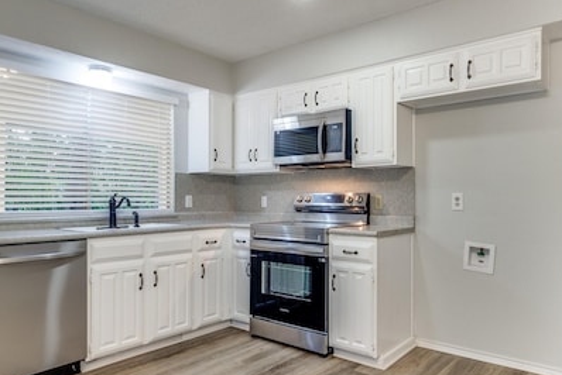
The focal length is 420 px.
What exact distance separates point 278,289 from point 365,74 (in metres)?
1.87

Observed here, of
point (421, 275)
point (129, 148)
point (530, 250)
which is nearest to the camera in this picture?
point (530, 250)

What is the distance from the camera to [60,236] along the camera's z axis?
276cm

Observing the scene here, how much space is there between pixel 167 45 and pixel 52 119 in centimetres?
112

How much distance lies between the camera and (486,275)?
2.96m

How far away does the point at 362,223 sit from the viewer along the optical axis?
3500mm

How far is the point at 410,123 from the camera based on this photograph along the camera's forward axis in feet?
10.9

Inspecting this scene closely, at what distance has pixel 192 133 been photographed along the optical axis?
4.28m

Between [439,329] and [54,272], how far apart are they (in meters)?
2.76

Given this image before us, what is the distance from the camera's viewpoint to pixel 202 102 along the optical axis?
420cm

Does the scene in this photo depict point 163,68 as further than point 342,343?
Yes

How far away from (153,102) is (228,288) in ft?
6.22

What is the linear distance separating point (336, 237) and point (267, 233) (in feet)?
2.13

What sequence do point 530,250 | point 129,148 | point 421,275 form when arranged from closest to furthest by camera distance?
point 530,250
point 421,275
point 129,148

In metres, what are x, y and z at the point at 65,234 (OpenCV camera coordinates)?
(-1.39, 0.31, 2.81)

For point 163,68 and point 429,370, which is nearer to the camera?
point 429,370

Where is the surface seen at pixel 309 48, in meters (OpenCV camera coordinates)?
(0.26, -1.22, 3.72)

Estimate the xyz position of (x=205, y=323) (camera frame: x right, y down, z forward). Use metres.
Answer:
(-0.64, 1.17, 3.61)

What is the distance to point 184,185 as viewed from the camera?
169 inches

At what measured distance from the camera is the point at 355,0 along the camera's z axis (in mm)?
2960

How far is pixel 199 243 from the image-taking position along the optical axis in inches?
142

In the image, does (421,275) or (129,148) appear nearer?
(421,275)

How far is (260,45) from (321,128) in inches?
41.2
